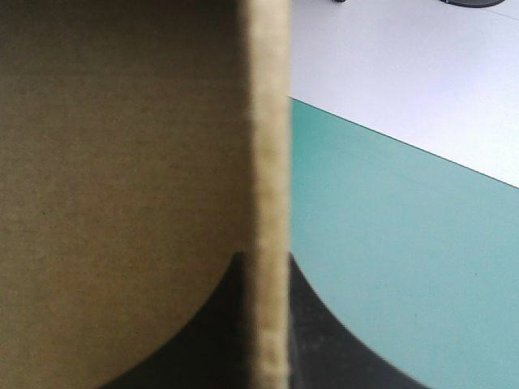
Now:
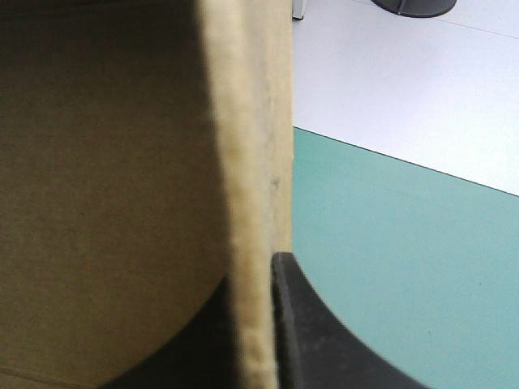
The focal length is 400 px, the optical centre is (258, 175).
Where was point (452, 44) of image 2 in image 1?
[500, 38]
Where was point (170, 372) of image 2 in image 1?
on the gripper
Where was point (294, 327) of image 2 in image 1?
on the gripper
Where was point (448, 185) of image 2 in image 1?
[455, 179]
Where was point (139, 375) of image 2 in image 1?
on the gripper
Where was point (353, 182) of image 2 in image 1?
[357, 167]
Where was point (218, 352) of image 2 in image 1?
on the gripper
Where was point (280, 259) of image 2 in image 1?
on the gripper
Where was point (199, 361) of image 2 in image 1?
on the gripper
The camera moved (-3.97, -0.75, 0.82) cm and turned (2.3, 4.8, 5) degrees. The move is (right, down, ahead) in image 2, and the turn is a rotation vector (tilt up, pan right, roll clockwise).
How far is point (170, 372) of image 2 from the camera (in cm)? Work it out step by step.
Same point in image 1: it moves with the camera, so can't triangulate
Depth: about 6.2 cm
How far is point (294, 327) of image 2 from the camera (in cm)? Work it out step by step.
Same point in image 1: it moves with the camera, so can't triangulate
Depth: about 8.0 cm
